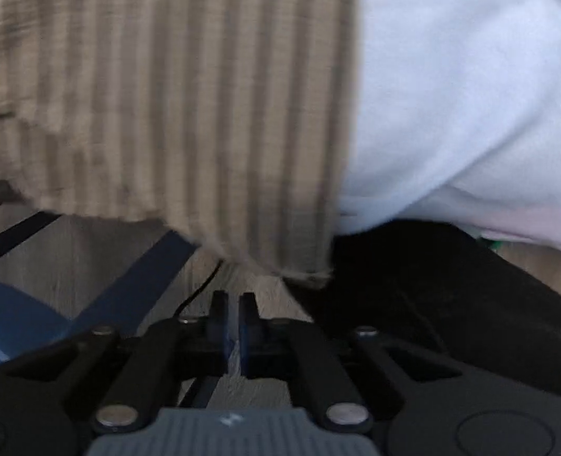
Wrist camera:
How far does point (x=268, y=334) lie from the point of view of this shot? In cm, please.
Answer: 9.3
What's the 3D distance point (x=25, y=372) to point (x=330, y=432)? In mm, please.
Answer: 55
